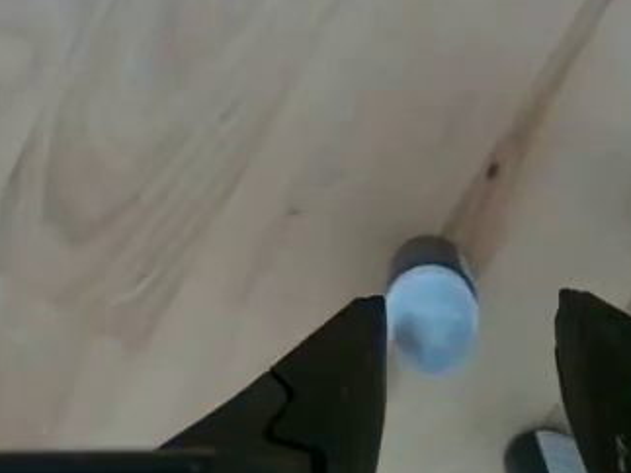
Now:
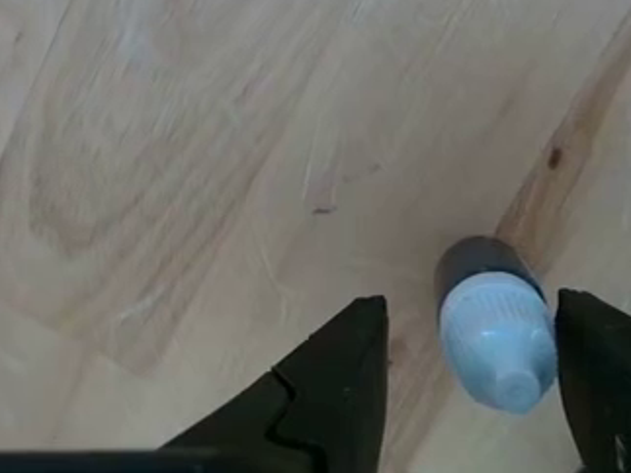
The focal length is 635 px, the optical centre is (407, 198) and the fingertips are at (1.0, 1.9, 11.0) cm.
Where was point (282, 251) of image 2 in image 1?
[260, 244]
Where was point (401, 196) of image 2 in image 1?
[362, 200]
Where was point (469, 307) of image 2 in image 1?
[409, 294]
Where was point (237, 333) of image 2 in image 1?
[219, 314]
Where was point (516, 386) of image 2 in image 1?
[437, 355]
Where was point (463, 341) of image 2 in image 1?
[402, 320]
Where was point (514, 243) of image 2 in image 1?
[457, 241]
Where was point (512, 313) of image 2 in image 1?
[444, 299]
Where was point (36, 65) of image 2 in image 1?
[50, 81]
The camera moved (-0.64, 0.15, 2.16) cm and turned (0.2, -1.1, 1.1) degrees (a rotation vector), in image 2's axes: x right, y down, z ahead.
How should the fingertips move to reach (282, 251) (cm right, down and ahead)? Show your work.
In image 1: (260, 244)
Lens distortion: small
Corrected for the turn = (260, 244) rotated by (-0.2, 1.1, -1.1) degrees = (274, 249)
Disparity in x = 274 - 282 = -8 px, too small to triangulate
Depth ≈ 12.8 cm
Right of the camera = (x - centre x) * depth / focal length = (282 - 407) * 12.8 / 635 = -2.5 cm
Down from the camera = (y - centre y) * depth / focal length = (251 - 198) * 12.8 / 635 = 1.1 cm
Offset = (right, down, depth) - fingertips = (-2.5, 1.1, 12.8) - (1.0, 1.9, 11.0) = (-3.5, -0.8, 1.8) cm
Between the fingers? no
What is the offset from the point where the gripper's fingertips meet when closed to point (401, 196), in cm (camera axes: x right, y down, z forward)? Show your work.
In image 1: (362, 200)
Lens distortion: small
Corrected for the turn = (362, 200) rotated by (-0.2, 1.1, -1.1) degrees = (374, 203)
Disparity in x = 374 - 401 = -27 px
Pixels from centre = 374 - 407 = -33 px
Depth = (focal length * move right - pixels from centre * move ahead) / disparity = (635 * (-0.64) - (-33) * 2.16) / (-27) = (-406.4 - (-71.28)) / (-27) = -335.12 / (-27) = 12.4 cm
Right of the camera = (x - centre x) * depth / focal length = (401 - 407) * 12.4 / 635 = -0.1 cm
Down from the camera = (y - centre y) * depth / focal length = (196 - 198) * 12.4 / 635 = 0.0 cm
Offset = (right, down, depth) - fingertips = (-0.1, 0.0, 12.4) - (1.0, 1.9, 11.0) = (-1.1, -1.9, 1.4) cm
Between the fingers? no
